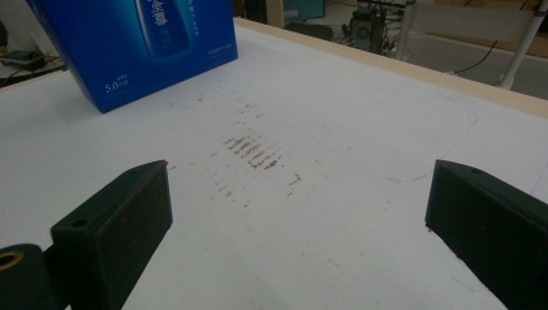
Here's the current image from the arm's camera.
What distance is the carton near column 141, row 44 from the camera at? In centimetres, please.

43.5 cm from the camera.

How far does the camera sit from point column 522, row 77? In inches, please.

Its depth is about 65.4 in.

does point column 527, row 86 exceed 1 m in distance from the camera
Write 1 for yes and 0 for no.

1

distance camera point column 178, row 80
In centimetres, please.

It's about 50.2 cm away.

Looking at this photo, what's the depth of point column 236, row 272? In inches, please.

Somewhere near 9.3 in.

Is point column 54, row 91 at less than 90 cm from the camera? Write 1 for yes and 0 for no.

1

